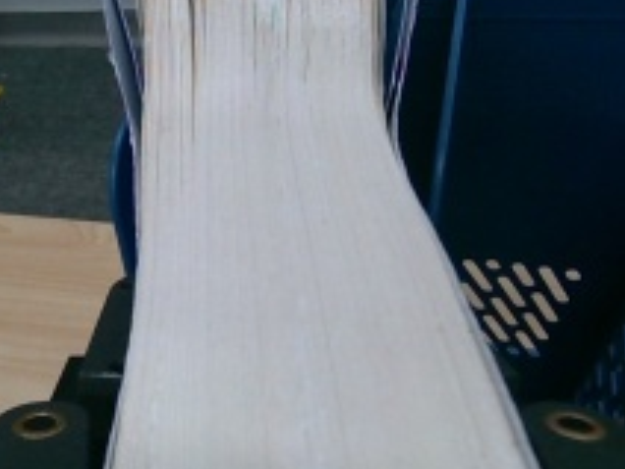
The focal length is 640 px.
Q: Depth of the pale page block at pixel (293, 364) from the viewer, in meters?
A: 0.075 m
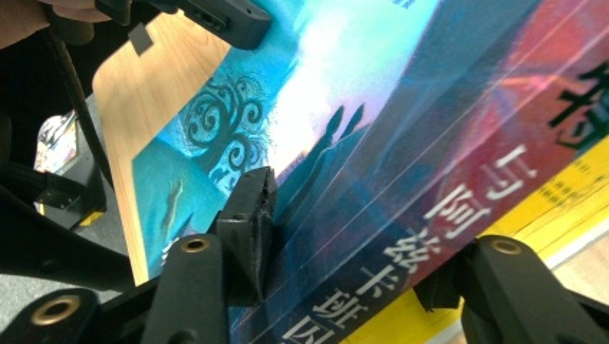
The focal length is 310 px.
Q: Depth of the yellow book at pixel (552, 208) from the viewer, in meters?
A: 0.121 m
